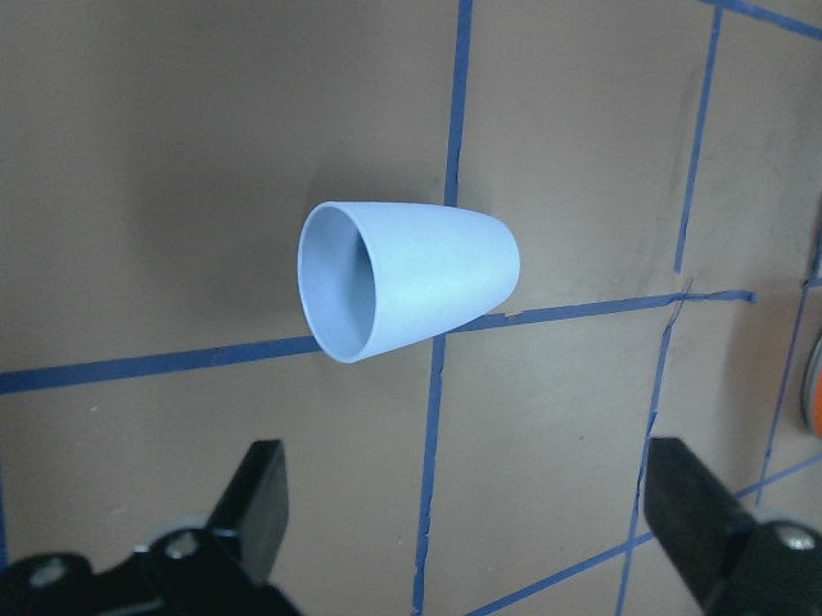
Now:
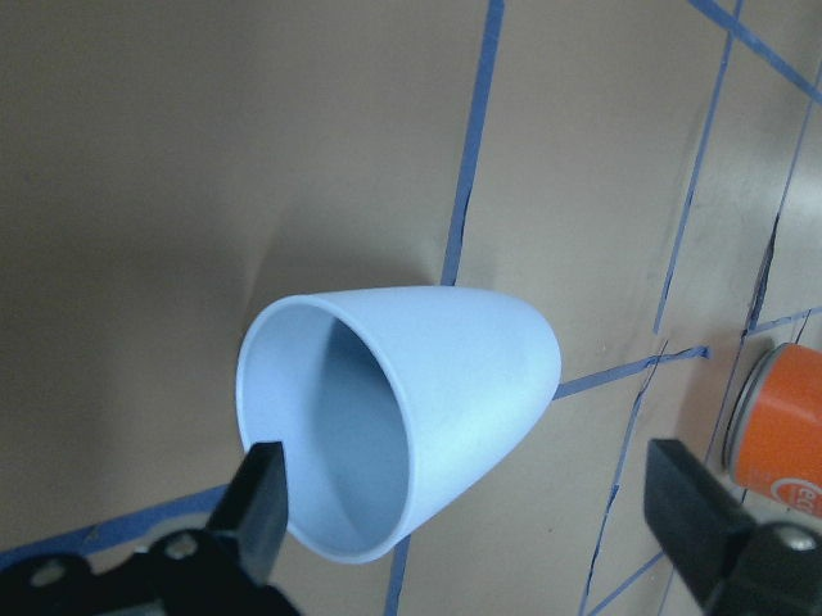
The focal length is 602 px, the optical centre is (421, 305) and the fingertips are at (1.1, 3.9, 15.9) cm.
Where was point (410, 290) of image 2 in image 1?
[401, 205]
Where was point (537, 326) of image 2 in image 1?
[501, 237]
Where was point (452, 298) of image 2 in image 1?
[430, 212]
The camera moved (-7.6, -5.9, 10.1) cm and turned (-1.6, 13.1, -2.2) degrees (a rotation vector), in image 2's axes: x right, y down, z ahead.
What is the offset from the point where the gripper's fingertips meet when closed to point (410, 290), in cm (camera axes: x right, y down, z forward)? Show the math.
In image 1: (401, 205)
Lens distortion: small
Corrected for the turn = (401, 205) rotated by (1.6, -13.1, 2.2) degrees = (264, 180)
Shift in x = 264 − 410 = -146 px
Pixels from centre = 264 − 421 = -157 px
Depth = (focal length × move right − pixels from centre × move ahead) / shift = (602 × (-7.6) − (-157) × 10.1) / (-146) = (-4575.2 − (-1585.7)) / (-146) = -2989.5 / (-146) = 20.5 cm
Right of the camera = (x − centre x) × depth / focal length = (410 − 421) × 20.5 / 602 = -0.4 cm
Down from the camera = (y − centre y) × depth / focal length = (290 − 305) × 20.5 / 602 = -0.5 cm
Offset = (right, down, depth) − fingertips = (-0.4, -0.5, 20.5) − (1.1, 3.9, 15.9) = (-1.5, -4.4, 4.6) cm
Between the fingers? no
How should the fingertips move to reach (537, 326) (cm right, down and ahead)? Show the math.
In image 1: (501, 237)
Lens distortion: small
Corrected for the turn = (501, 237) rotated by (1.6, -13.1, 2.2) degrees = (366, 221)
Shift in x = 366 − 537 = -171 px
Pixels from centre = 366 − 421 = -55 px
Depth = (focal length × move right − pixels from centre × move ahead) / shift = (602 × (-7.6) − (-55) × 10.1) / (-171) = (-4575.2 − (-555.5)) / (-171) = -4019.7 / (-171) = 23.5 cm
Right of the camera = (x − centre x) × depth / focal length = (537 − 421) × 23.5 / 602 = 4.5 cm
Down from the camera = (y − centre y) × depth / focal length = (326 − 305) × 23.5 / 602 = 0.8 cm
Offset = (right, down, depth) − fingertips = (4.5, 0.8, 23.5) − (1.1, 3.9, 15.9) = (3.4, -3.1, 7.6) cm
Between the fingers? no
